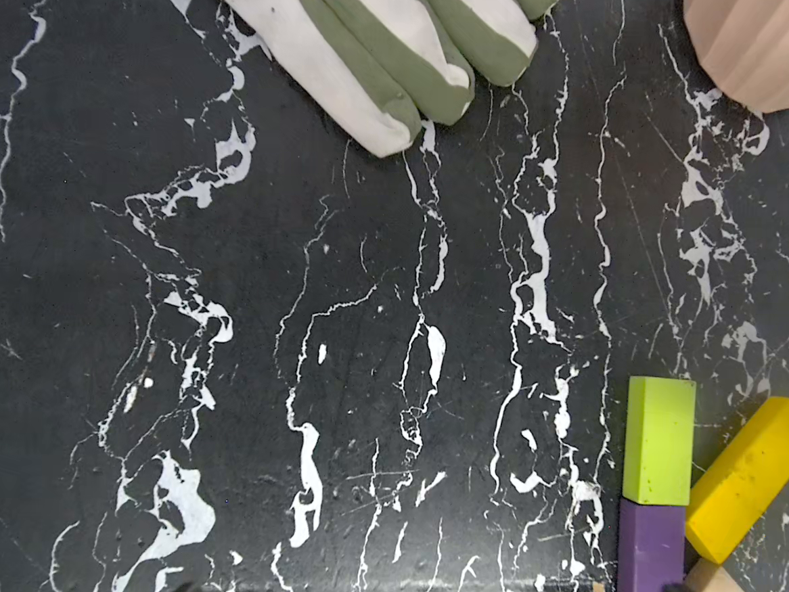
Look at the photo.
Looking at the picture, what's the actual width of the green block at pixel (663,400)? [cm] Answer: 3.4
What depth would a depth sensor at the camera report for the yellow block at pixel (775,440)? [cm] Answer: 24.7
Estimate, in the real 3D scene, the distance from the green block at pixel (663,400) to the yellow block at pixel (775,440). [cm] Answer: 7.2
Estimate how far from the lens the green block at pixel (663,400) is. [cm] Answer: 23.3
